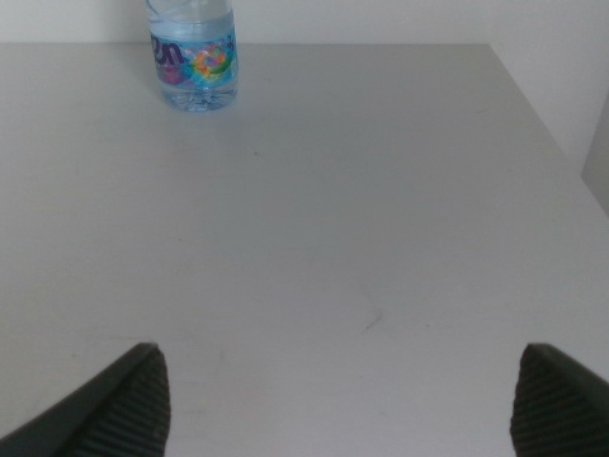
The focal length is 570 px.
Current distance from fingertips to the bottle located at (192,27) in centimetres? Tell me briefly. The fingertips are 38 centimetres from the bottle located at (192,27).
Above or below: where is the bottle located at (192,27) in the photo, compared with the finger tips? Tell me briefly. In the photo, the bottle located at (192,27) is above the finger tips.
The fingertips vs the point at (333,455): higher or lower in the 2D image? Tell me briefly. In the 2D image, the fingertips appear higher than the point at (333,455).
